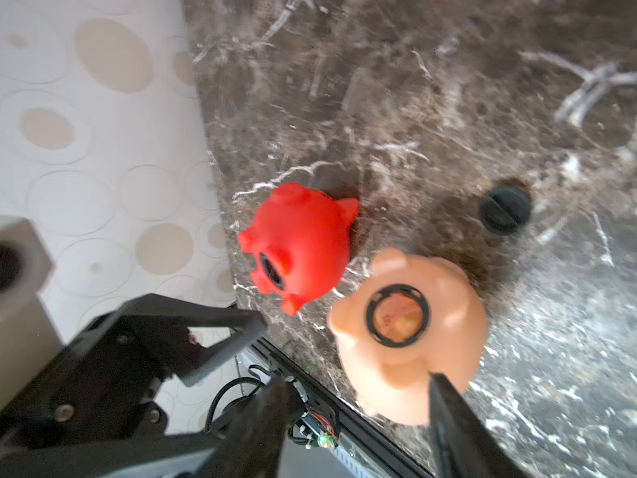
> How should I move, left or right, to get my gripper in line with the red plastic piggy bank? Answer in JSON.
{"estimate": "left"}
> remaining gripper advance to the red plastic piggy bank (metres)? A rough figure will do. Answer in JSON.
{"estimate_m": 0.16}
